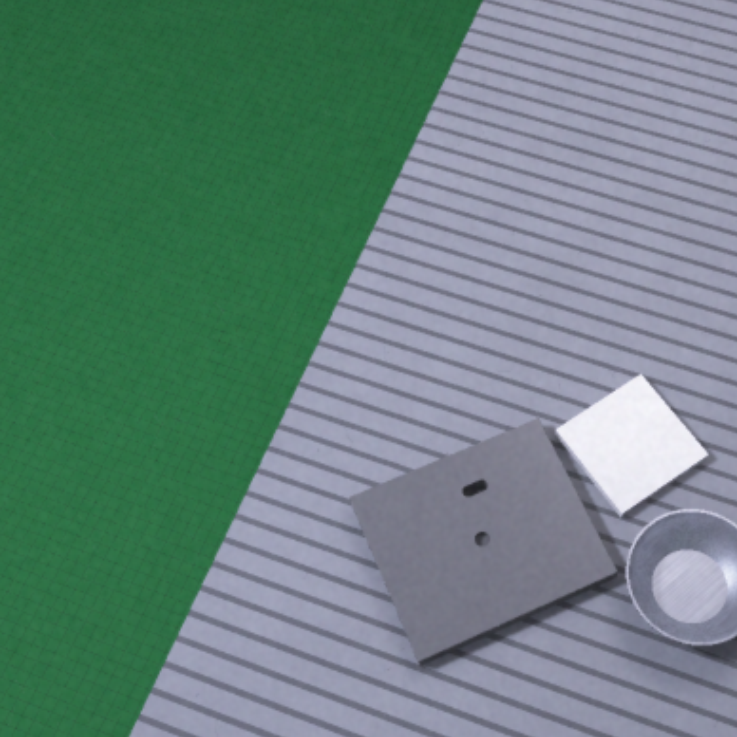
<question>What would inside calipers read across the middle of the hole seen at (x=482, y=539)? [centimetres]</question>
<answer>1 centimetre</answer>
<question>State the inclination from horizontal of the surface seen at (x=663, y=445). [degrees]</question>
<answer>0 deg</answer>
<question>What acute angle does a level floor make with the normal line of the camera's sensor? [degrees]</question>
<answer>63 deg</answer>
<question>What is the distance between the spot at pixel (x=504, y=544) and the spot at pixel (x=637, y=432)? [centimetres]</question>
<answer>12 centimetres</answer>
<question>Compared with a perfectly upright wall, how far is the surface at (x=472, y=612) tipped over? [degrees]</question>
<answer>90 deg</answer>
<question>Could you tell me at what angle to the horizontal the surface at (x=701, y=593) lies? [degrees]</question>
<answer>0 deg</answer>
